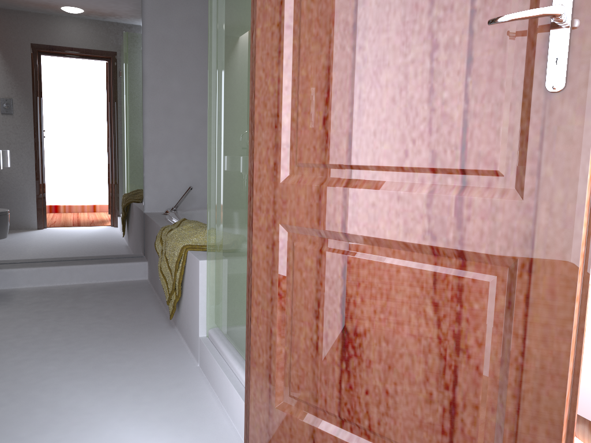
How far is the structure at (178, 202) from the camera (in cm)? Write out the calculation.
Opposite edges: (192, 187), (165, 214)
Real size ~ 27.5 cm
Size in the image = sqrt((192 - 165)**2 + (214 - 187)**2) = 38 px
Focal length ~ 510 px
Depth = focal length * real size / size in the image = 510 * 27.5 / 38 = 369.1 cm
